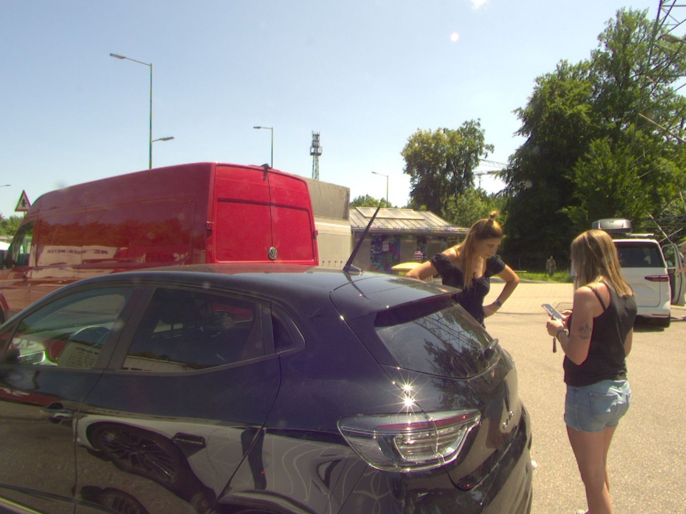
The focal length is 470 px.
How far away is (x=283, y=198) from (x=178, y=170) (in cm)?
123

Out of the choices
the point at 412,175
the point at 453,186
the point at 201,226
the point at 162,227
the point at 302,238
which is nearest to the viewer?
the point at 201,226

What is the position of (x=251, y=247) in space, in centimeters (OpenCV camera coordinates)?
(-102, -10, 529)

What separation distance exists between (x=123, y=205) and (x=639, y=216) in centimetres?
3275

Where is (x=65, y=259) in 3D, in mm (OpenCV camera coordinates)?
(-3899, 34, 6695)

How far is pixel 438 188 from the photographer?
64.9m

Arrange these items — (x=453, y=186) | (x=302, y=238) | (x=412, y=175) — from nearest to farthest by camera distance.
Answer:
(x=302, y=238) < (x=453, y=186) < (x=412, y=175)

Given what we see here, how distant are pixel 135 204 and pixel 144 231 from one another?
430 millimetres

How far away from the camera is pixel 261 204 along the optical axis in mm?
5430

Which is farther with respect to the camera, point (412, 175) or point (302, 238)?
point (412, 175)

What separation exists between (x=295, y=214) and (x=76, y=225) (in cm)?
317

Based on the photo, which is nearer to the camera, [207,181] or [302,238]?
[207,181]

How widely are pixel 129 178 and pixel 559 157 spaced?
53806 millimetres

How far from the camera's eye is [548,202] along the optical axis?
48.0 m

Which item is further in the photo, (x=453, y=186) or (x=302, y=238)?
(x=453, y=186)

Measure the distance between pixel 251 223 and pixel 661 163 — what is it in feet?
189

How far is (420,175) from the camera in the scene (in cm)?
6287

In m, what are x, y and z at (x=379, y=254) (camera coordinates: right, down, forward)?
(2.28, -0.15, 29.42)

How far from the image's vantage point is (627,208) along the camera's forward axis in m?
30.5

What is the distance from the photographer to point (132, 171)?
5.77m

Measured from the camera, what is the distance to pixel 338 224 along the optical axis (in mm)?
9252

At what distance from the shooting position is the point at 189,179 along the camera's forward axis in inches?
202

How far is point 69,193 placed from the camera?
6.89 meters
